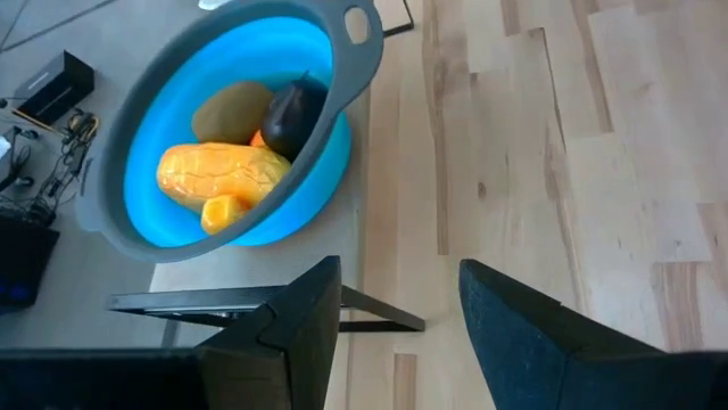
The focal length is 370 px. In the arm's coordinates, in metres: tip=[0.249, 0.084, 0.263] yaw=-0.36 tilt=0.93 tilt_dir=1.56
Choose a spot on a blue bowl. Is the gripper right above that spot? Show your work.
Blue bowl: pixel (266, 40)
Going straight down, the gripper lands at: (504, 364)
Offset right in the picture ≈ -0.110 m
Offset up in the picture ≈ 0.210 m
Picture right, in the arm's axes = (cos(yaw), sin(yaw)) = (cos(-0.36), sin(-0.36)) = (0.936, -0.352)
Picture up, in the arm's axes = (-sin(yaw), cos(yaw)) = (0.352, 0.936)
Move = offset right × picture right + offset up × picture up = -0.110 × (0.936, -0.352) + 0.210 × (0.352, 0.936) = (-0.029, 0.235) m
New position = tip + move = (0.249, 0.084) + (-0.029, 0.235) = (0.220, 0.319) m
Distance to move = √((-0.029)² + 0.235²) = 0.237 m
Lined up (within 0.02 m)? 0.237 ≥ 0.02, so no
